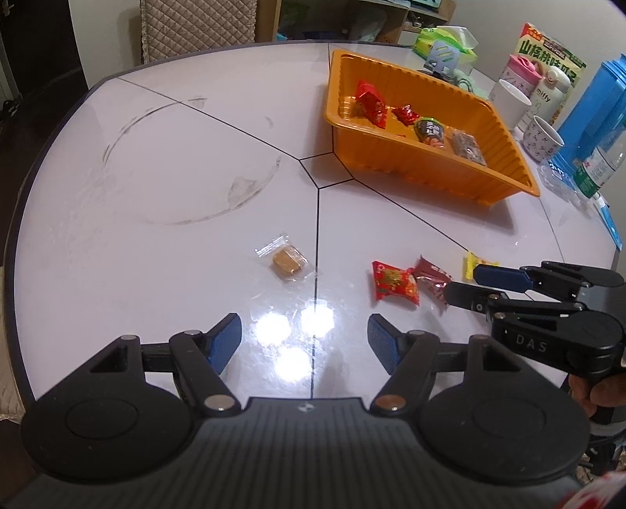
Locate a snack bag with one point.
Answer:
(555,51)

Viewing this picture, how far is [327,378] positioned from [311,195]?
0.173 m

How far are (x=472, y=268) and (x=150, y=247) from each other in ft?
1.022

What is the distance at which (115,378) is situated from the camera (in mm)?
61

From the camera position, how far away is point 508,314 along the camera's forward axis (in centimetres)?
14.1

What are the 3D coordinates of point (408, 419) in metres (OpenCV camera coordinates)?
(0.023, 0.039, 0.055)

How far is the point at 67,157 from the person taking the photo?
0.270m

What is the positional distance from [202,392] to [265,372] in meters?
0.147

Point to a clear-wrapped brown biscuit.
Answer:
(288, 263)

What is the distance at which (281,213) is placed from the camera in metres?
0.272

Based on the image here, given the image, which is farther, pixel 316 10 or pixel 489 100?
pixel 316 10

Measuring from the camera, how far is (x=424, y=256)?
274mm

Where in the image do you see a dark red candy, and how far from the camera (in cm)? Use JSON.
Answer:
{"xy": [432, 271], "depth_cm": 24.8}

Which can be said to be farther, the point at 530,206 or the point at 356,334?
the point at 530,206

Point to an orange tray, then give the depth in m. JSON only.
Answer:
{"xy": [504, 188], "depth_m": 0.286}

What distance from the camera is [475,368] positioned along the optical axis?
6.8cm

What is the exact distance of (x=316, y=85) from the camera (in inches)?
16.08

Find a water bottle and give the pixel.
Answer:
[601, 166]

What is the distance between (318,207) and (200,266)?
0.124 meters

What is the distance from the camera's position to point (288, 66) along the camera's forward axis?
0.434 metres

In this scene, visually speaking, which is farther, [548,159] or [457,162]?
[548,159]

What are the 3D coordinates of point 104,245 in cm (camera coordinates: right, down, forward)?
(-18.8, -0.2, 22.6)

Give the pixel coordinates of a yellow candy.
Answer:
(469,264)
